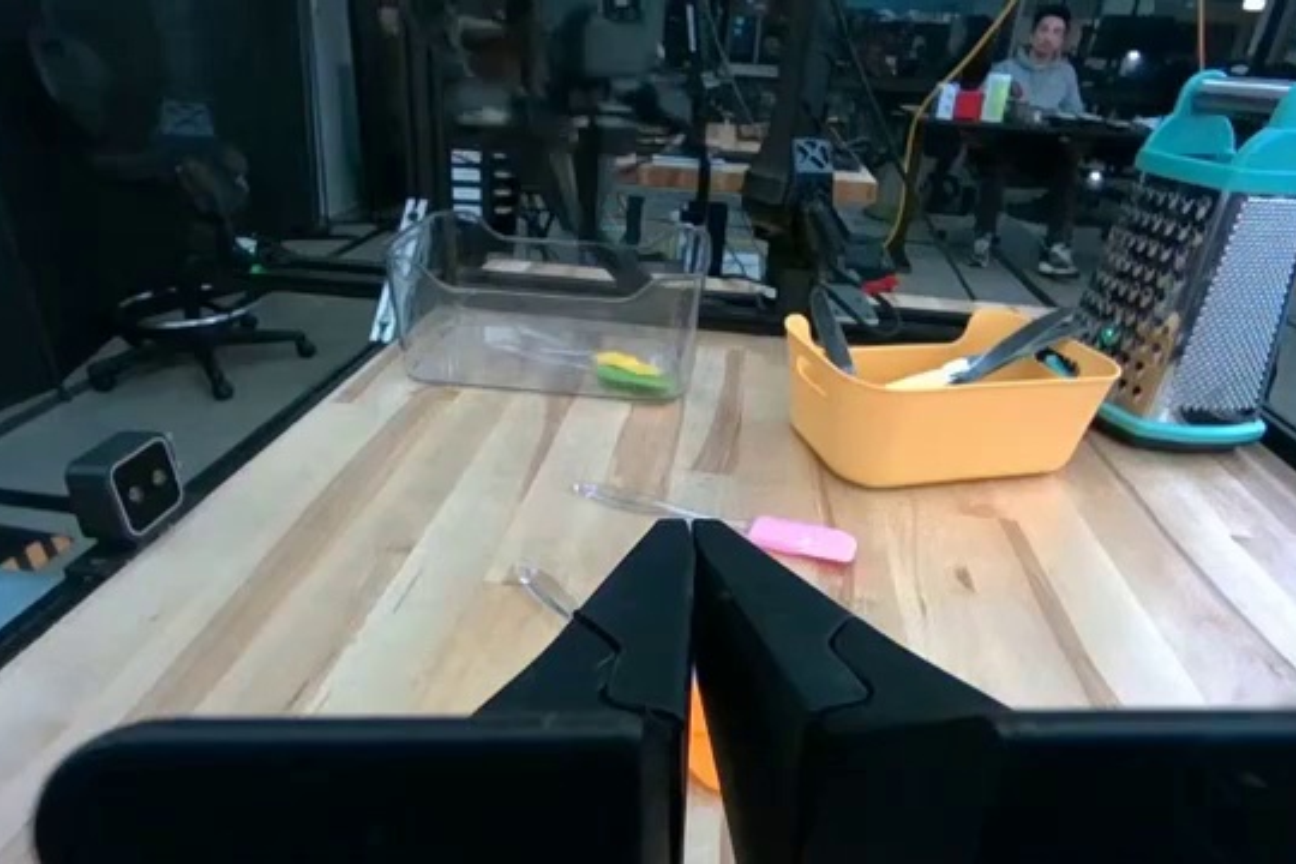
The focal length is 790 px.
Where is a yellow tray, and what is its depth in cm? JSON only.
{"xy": [997, 428], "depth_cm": 49.8}
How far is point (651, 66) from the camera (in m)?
0.554
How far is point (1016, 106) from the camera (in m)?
3.201
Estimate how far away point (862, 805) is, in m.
0.054
